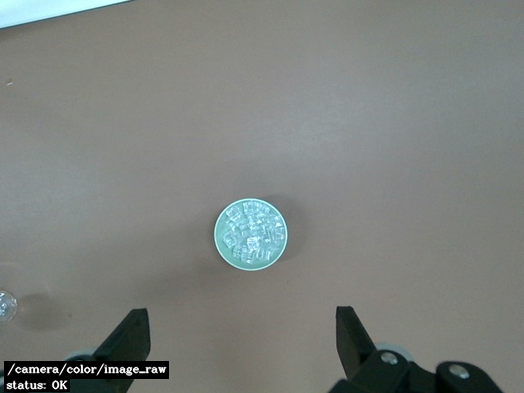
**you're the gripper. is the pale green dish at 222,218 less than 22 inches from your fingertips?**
yes

